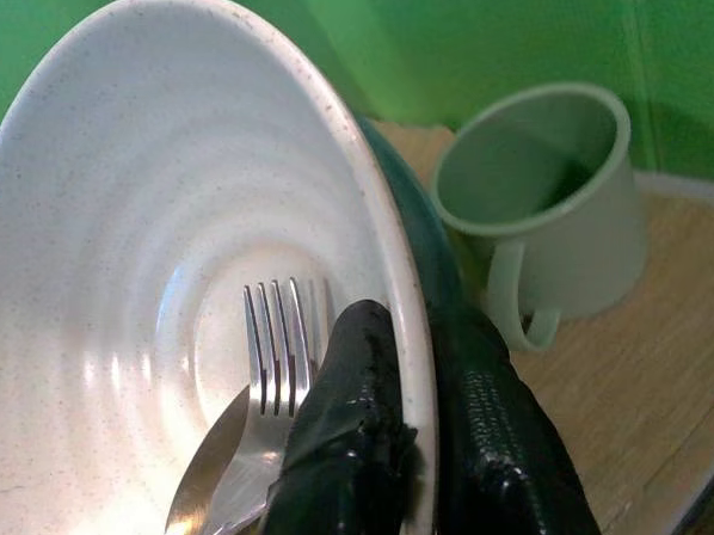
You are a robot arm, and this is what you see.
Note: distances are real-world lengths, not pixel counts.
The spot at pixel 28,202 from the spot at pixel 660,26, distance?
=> About 0.235 meters apart.
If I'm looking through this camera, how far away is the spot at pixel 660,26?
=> That's 0.186 meters.
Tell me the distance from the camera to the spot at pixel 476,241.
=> Somewhere near 0.204 meters.
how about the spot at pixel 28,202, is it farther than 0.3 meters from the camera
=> no
